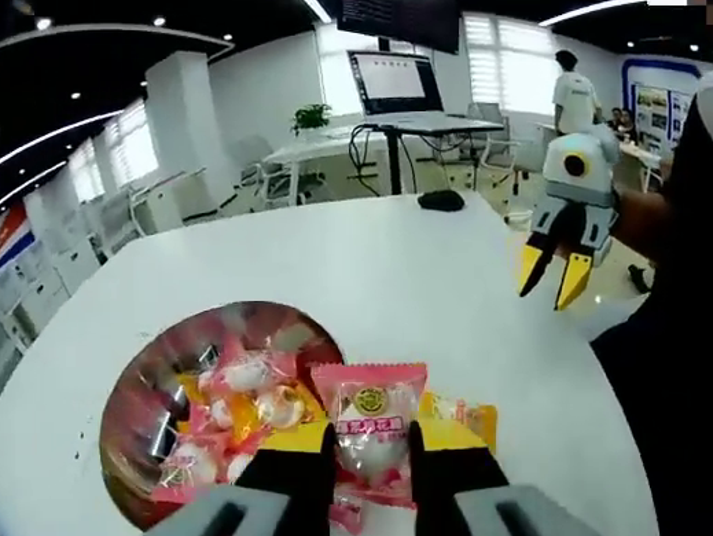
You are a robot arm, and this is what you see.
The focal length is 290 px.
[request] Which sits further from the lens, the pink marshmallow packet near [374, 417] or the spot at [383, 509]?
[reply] The spot at [383, 509] is deeper.
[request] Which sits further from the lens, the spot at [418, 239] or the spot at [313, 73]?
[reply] The spot at [313, 73] is deeper.
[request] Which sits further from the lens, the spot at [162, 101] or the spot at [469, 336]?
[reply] The spot at [162, 101] is deeper.
